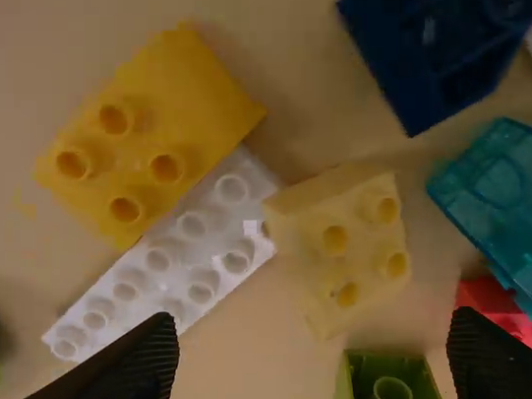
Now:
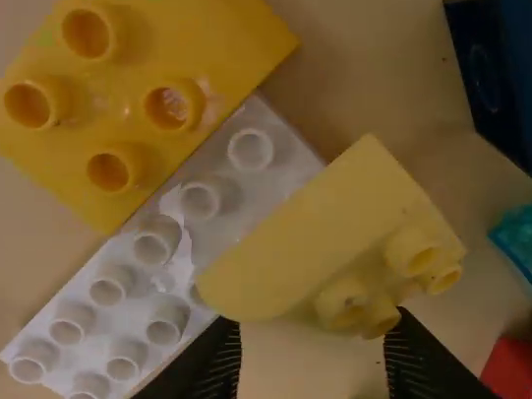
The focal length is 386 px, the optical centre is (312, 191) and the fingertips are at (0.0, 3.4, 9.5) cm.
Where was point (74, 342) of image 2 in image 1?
[100, 327]
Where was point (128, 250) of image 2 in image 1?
[141, 261]
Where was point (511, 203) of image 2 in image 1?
[438, 162]
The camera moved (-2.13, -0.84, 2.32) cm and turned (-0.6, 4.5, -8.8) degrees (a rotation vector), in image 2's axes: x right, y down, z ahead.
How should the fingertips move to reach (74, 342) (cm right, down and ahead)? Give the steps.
Match in image 1: (100, 327)
Lens distortion: small
Without the rotation = (100, 327) rotated by (0.6, -4.5, 8.8) degrees = (40, 291)
Shift in y = 291 - 342 = -51 px
Pixels from centre = 291 - 191 = 100 px
Depth = (focal length * move down - pixels from centre * move ahead) / shift = (386 * (-0.84) - 100 * 2.32) / (-51) = (-324.24 - 232) / (-51) = -556.24 / (-51) = 10.9 cm
Right of the camera = (x - centre x) * depth / focal length = (74 - 312) * 10.9 / 386 = -6.7 cm
Down from the camera = (y - centre y) * depth / focal length = (342 - 191) * 10.9 / 386 = 4.3 cm
From the fingertips = (right, down, depth) - fingertips = (-6.7, 4.3, 10.9) - (0.0, 3.4, 9.5) = (-6.7, 0.9, 1.4) cm
Between the fingers? no
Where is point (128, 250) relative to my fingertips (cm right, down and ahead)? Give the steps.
Match in image 1: (141, 261)
Lens distortion: small
Without the rotation = (141, 261) rotated by (0.6, -4.5, 8.8) degrees = (95, 229)
Shift in x = 95 - 128 = -33 px
Pixels from centre = 95 - 312 = -217 px
Depth = (focal length * move right - pixels from centre * move ahead) / shift = (386 * (-2.13) - (-217) * 2.32) / (-33) = (-822.18 - (-503.44)) / (-33) = -318.74 / (-33) = 9.7 cm
Right of the camera = (x - centre x) * depth / focal length = (128 - 312) * 9.7 / 386 = -4.6 cm
Down from the camera = (y - centre y) * depth / focal length = (250 - 191) * 9.7 / 386 = 1.5 cm
From the fingertips = (right, down, depth) - fingertips = (-4.6, 1.5, 9.7) - (0.0, 3.4, 9.5) = (-4.6, -1.9, 0.2) cm
Between the fingers? maybe
